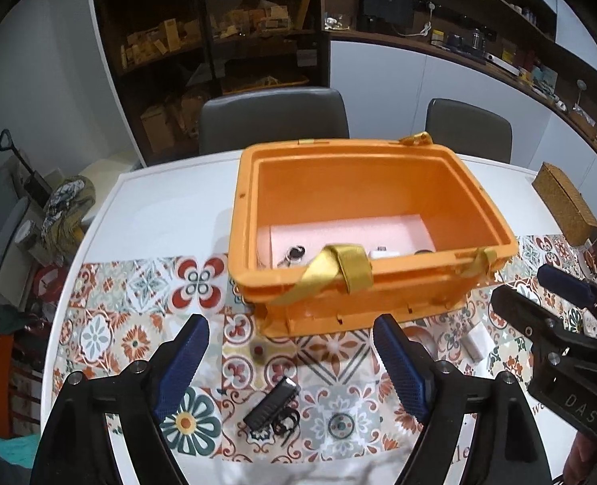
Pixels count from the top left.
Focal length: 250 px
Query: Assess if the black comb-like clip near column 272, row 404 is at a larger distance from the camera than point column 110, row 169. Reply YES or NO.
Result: NO
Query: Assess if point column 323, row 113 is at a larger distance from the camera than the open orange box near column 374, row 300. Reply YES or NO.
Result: YES
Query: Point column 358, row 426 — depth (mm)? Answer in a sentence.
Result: Looking through the camera, point column 358, row 426 is about 216 mm away.
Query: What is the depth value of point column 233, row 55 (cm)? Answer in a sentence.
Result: The distance from the camera to point column 233, row 55 is 104.1 cm.
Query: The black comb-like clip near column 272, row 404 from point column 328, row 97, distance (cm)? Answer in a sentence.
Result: The direct distance between the black comb-like clip near column 272, row 404 and point column 328, row 97 works out to 62.9 cm.
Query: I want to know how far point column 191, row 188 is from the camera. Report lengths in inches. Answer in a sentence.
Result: The distance between the lens and point column 191, row 188 is 18.6 in.
